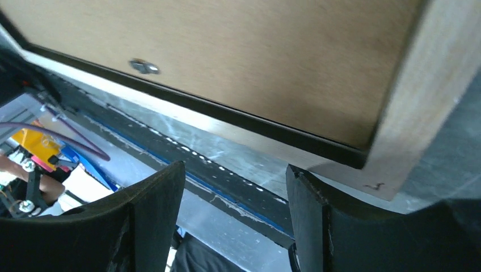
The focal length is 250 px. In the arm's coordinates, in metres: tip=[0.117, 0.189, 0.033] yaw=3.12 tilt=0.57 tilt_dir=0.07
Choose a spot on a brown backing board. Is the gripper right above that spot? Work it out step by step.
Brown backing board: pixel (291, 60)
Spot straight below the gripper: (254, 140)
Gap right in the picture ≈ 0.015 m
Gap up in the picture ≈ 0.065 m
Picture right, in the arm's axes = (cos(yaw), sin(yaw)) = (cos(3.12), sin(3.12)) = (-1.000, 0.022)
Picture up, in the arm's axes = (-sin(yaw), cos(yaw)) = (-0.022, -1.000)
Move = gap right · picture right + gap up · picture up = 0.015 · (-1.000, 0.022) + 0.065 · (-0.022, -1.000) = (-0.016, -0.065) m
New position = tip + move = (0.117, 0.189) + (-0.016, -0.065) = (0.101, 0.124) m
Length of the move = √((-0.016)² + (-0.065)²) = 0.067 m
Lined up (within 0.02 m)? 0.067 ≥ 0.02, so no
